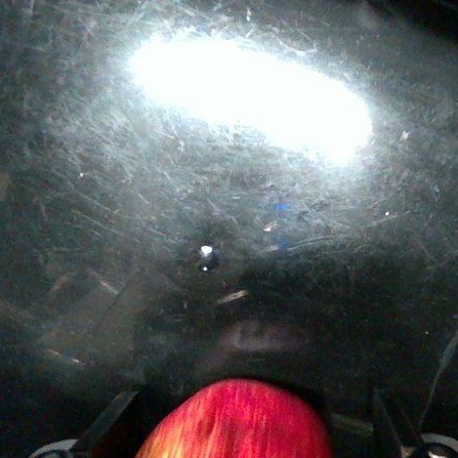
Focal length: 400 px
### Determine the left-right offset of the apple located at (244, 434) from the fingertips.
Probably 0.2 centimeters left.

